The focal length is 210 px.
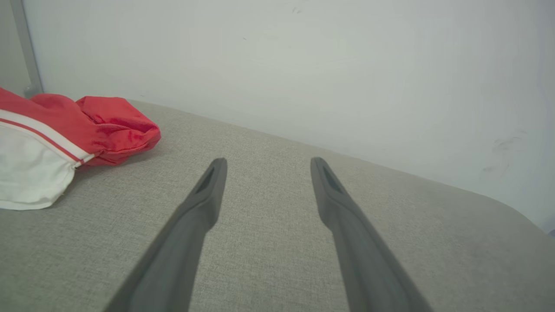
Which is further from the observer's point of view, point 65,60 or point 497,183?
point 497,183

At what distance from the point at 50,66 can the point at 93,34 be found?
19.7 centimetres

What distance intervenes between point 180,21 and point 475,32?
0.725 m

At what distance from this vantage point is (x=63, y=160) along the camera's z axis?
22.1 centimetres

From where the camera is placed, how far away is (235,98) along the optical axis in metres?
0.606

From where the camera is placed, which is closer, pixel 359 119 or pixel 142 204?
pixel 142 204

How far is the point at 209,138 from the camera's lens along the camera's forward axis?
38.8 cm

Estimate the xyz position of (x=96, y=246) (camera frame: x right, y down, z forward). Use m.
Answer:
(-0.164, 0.089, 0.188)

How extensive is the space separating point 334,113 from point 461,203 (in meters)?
0.362

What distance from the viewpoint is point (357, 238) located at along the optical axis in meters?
0.065

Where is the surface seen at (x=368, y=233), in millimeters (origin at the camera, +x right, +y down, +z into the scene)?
(29, 26, 65)

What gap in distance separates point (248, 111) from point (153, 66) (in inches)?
11.28

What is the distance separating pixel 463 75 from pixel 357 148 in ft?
1.087

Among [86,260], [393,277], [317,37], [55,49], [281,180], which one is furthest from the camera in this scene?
[55,49]

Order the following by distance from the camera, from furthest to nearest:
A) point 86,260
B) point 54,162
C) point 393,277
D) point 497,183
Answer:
point 497,183 > point 54,162 > point 86,260 > point 393,277

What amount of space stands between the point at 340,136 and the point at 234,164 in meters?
0.408

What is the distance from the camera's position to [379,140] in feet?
2.105

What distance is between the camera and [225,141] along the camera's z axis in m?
0.394

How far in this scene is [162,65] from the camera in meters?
0.575

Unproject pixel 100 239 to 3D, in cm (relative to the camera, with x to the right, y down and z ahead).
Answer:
(-16.5, 8.5, 19.4)

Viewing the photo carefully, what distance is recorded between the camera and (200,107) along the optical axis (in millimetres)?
627

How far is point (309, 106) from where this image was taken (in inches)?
23.79
